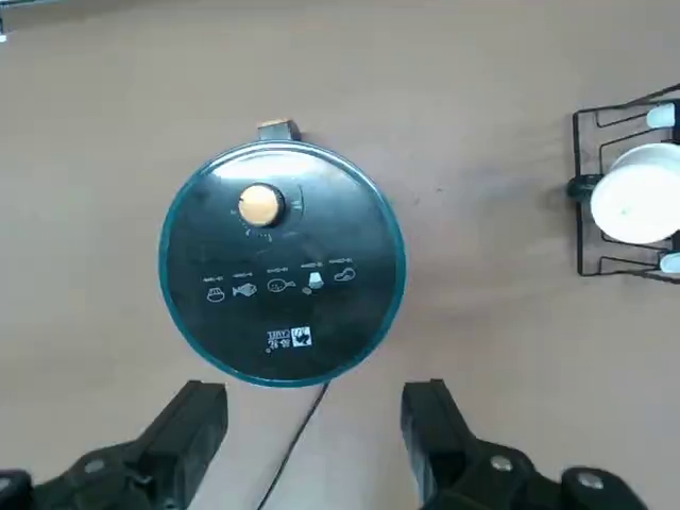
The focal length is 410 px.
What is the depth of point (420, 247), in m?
0.593
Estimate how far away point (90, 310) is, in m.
0.638
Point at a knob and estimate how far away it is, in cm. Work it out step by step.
Location: (259, 204)
Edges: (238, 205), (279, 205)
Size in pixels = 279 − 238 = 41 px
Real size ≈ 3.3 cm
Distance from the camera = focal length × real size ÷ size in pixels = 410 × 3.3 ÷ 41 = 33.0 cm
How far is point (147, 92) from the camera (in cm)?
59.0
